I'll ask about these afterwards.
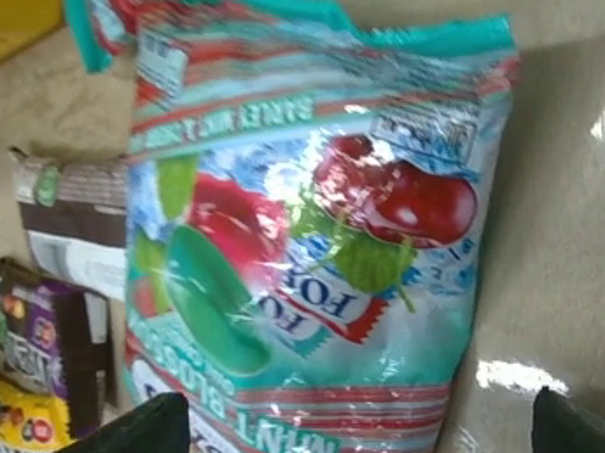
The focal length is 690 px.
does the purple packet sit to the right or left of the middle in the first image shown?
left
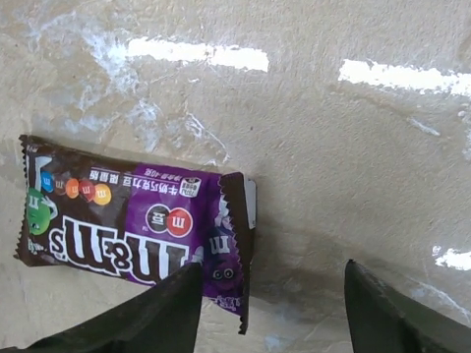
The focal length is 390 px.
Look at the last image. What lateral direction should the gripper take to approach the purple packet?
left
